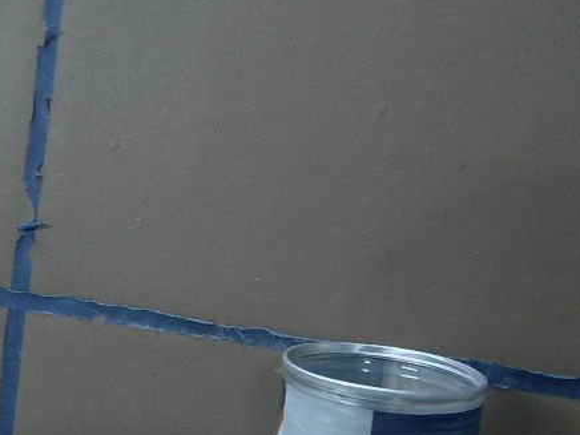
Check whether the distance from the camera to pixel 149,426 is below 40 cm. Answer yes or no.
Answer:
yes
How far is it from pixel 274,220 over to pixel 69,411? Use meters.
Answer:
about 0.137 m
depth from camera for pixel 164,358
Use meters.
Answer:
about 0.288 m
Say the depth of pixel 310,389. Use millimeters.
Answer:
about 207 mm
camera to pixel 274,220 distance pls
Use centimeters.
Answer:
about 28.1 cm
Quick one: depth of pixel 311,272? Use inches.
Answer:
about 10.9 in
